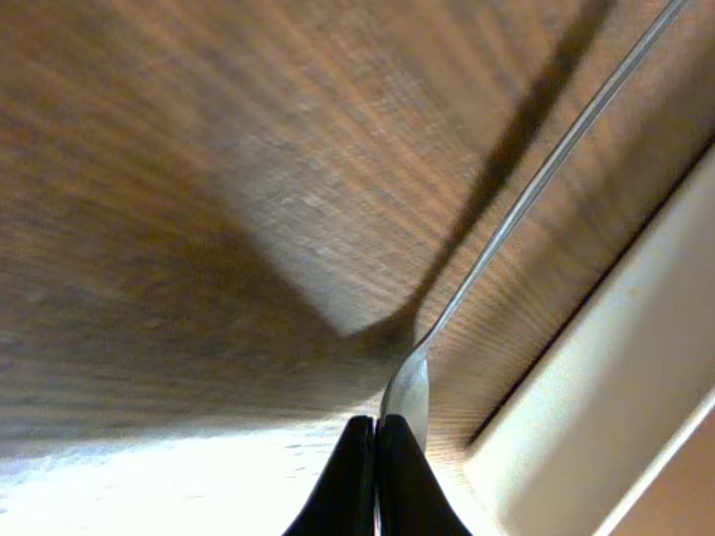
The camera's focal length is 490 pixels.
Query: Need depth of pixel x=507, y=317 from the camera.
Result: 13.0 centimetres
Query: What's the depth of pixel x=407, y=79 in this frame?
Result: 6.2 centimetres
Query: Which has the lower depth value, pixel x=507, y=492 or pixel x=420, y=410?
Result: pixel x=420, y=410
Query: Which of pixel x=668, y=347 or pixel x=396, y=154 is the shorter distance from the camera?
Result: pixel x=396, y=154
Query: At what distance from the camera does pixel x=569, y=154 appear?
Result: 10.1 centimetres
